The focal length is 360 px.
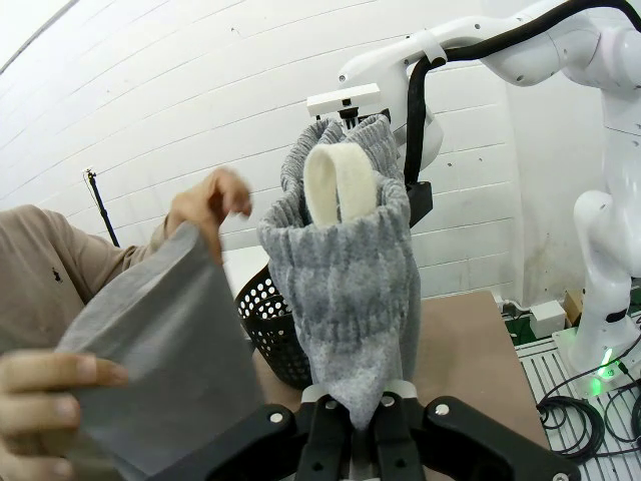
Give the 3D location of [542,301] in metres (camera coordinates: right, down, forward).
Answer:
(1.303, 0.328, 1.816)

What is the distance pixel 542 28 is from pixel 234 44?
166.9cm

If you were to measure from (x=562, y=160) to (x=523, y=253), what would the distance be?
54.0 cm

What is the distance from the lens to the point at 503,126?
1546 mm

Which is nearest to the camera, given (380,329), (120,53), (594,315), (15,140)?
(380,329)

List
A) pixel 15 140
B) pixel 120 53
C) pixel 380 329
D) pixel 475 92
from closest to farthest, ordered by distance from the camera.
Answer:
pixel 380 329
pixel 475 92
pixel 120 53
pixel 15 140

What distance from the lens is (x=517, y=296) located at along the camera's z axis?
6.115ft

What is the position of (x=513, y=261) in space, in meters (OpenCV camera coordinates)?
(1.069, 0.089, 1.795)

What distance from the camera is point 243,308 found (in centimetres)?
70.8

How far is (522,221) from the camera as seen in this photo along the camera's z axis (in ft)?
5.516

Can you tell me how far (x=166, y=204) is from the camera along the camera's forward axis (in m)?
1.981

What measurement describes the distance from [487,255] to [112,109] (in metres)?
2.312

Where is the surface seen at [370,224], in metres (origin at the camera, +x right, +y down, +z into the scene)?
(0.013, -0.005, 0.089)

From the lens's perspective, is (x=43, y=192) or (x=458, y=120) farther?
(x=43, y=192)

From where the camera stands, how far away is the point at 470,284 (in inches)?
74.87

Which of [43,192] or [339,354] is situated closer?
[339,354]

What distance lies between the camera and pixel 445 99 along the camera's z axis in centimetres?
156.2

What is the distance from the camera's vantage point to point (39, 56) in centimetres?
169.9

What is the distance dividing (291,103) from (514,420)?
162.5 centimetres

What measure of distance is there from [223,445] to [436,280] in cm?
197.4

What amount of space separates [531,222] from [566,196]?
247mm

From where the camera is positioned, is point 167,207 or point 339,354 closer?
point 339,354

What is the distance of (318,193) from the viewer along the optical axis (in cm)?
10.0
